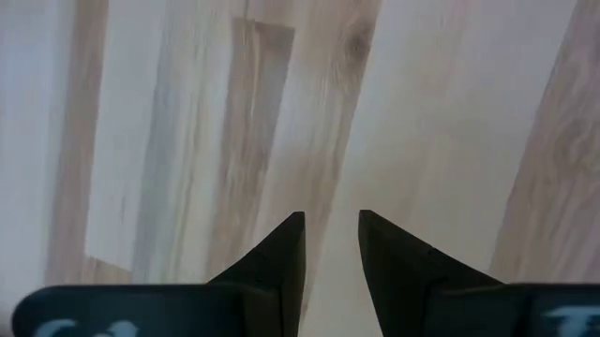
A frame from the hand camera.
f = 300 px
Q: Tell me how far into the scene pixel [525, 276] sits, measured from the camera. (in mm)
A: around 160 mm
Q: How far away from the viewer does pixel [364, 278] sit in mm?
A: around 181 mm
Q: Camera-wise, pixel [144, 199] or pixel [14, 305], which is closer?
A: pixel [144, 199]
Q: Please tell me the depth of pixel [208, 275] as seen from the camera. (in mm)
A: around 207 mm
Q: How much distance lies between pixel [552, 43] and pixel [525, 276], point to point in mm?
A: around 118 mm
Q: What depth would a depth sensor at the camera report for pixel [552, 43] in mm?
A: around 144 mm
